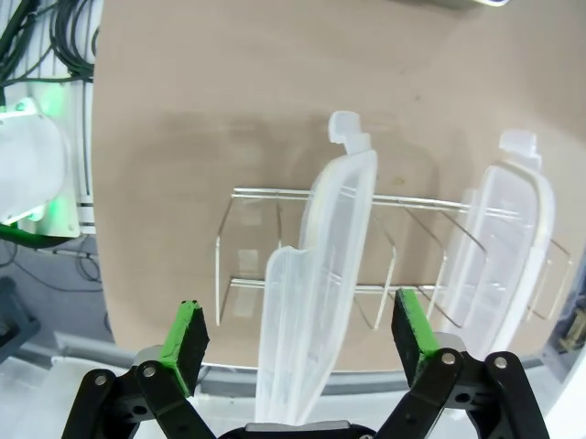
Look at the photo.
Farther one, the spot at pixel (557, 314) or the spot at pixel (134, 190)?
spot at pixel (557, 314)
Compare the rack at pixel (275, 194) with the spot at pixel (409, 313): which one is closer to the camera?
spot at pixel (409, 313)
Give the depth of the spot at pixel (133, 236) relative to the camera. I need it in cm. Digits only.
29.6
